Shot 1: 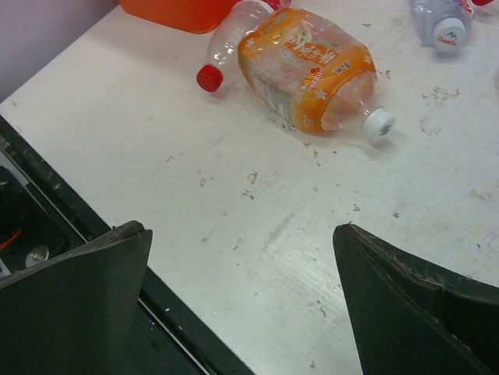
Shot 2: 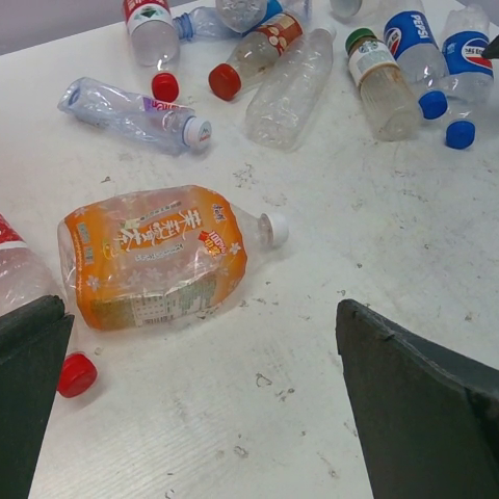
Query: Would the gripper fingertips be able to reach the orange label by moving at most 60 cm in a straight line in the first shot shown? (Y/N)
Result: Y
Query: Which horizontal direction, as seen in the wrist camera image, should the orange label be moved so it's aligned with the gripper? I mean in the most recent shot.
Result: right
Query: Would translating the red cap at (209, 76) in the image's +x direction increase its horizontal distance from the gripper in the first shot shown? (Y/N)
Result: N
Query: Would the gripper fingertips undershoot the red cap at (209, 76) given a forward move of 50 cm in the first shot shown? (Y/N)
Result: N
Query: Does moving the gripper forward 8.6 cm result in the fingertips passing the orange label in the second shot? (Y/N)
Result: N
